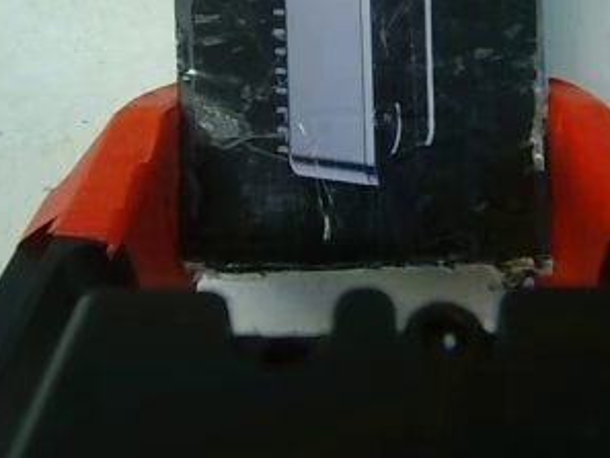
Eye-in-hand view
**Question:** What's the depth to the point at (276, 397), in cm?
**Answer:** 5.4 cm

**Question:** What's the distance from my viewpoint to the point at (300, 313), in cm?
**Answer:** 13.8 cm

**Question:** Which is nearest the camera out of the point at (97, 319) and the point at (426, 208)?
**Answer:** the point at (97, 319)

**Question:** How far do you reckon the point at (138, 50) is from the point at (479, 109), in cm?
**Answer:** 8.6 cm

**Question:** Is it the point at (138, 50) or the point at (510, 226) that's farther from the camera?
**Answer:** the point at (138, 50)

**Question:** How much distance separates the camera from the point at (479, 109), in cm?
**Answer:** 9.8 cm

**Question:** How far would I have to move to get from the point at (300, 313) to the point at (426, 208) in a straight line, in cm?
**Answer:** 4.8 cm

**Question:** Can you measure the point at (97, 319) to the point at (276, 397), in cm?
**Answer:** 1.9 cm

